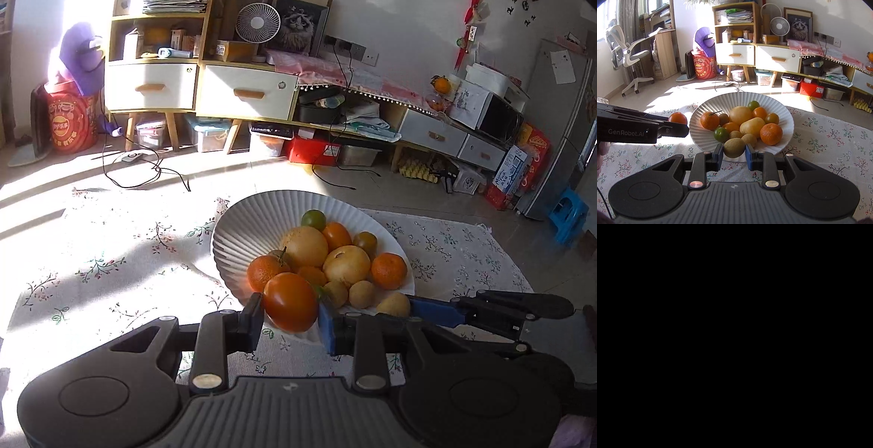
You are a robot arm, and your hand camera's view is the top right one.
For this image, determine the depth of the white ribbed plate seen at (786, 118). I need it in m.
It's about 0.244 meters away.
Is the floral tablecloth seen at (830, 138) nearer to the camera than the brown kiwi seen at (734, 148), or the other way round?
Looks like the brown kiwi.
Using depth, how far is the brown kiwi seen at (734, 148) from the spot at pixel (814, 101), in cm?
They're about 105.2 centimeters apart.
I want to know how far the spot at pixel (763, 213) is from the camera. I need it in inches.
The depth is 1.5 inches.
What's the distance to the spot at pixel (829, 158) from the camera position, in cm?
About 19.2 centimeters from the camera.
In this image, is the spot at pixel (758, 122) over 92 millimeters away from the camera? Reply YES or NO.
YES
